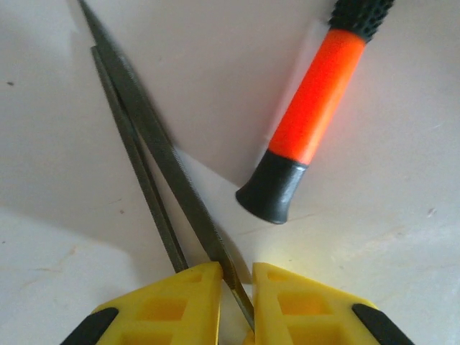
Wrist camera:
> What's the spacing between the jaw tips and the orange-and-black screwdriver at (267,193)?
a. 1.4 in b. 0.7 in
a
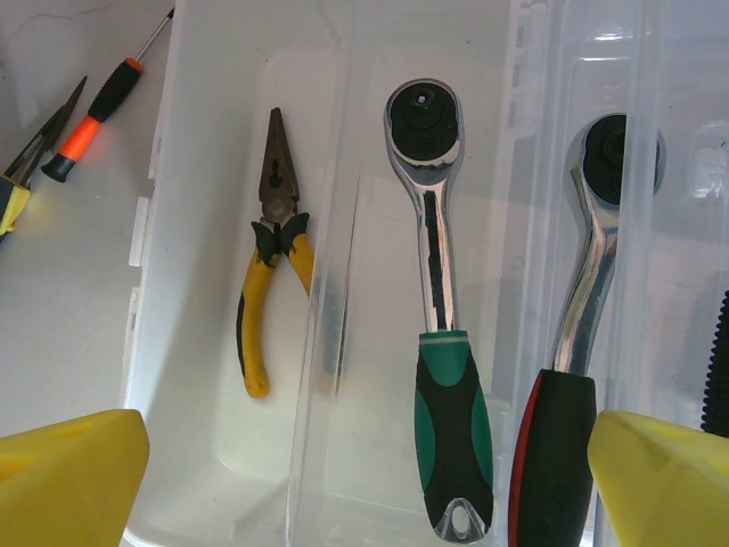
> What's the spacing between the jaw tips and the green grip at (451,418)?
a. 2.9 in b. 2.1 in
b
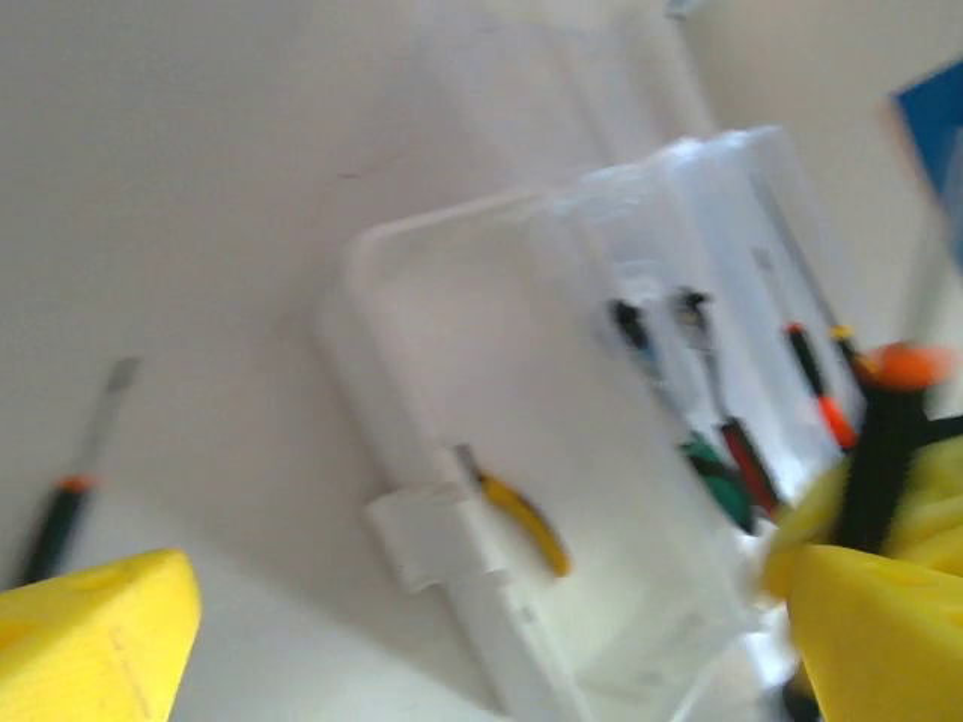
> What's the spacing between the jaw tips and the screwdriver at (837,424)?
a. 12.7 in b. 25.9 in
a
